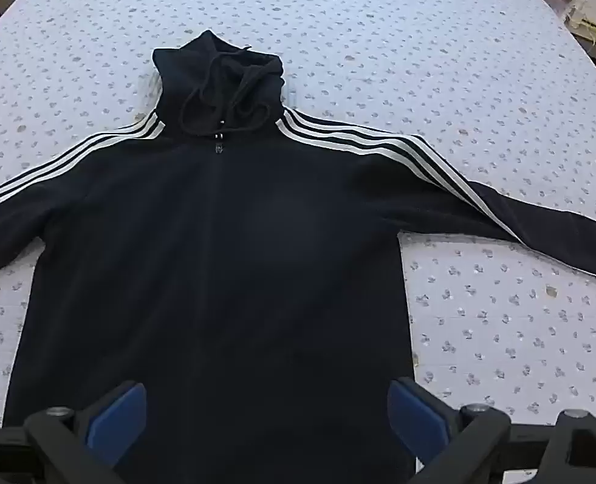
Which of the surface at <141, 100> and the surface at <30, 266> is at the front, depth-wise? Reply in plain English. The surface at <30, 266> is the nearer one.
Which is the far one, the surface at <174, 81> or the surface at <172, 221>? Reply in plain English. That's the surface at <174, 81>.
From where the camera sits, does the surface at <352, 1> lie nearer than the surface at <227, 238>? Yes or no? No.
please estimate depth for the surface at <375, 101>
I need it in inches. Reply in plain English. Its depth is about 32.5 inches.
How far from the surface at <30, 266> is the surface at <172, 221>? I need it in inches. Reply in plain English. Somewhere around 8.7 inches.
